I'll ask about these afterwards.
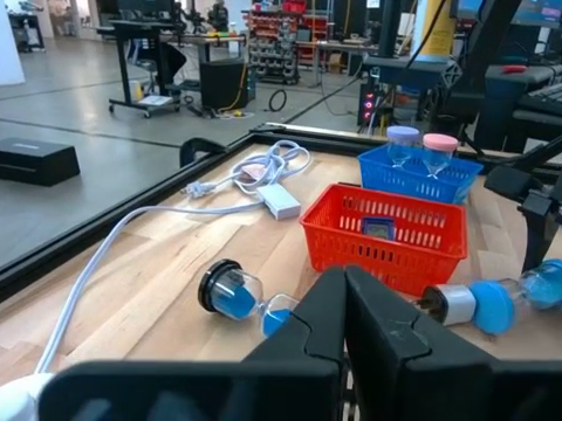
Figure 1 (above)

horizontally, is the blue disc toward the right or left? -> right
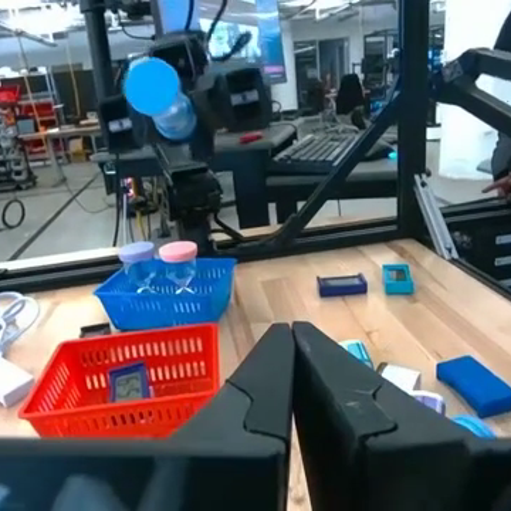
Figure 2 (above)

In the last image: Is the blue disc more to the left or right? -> left
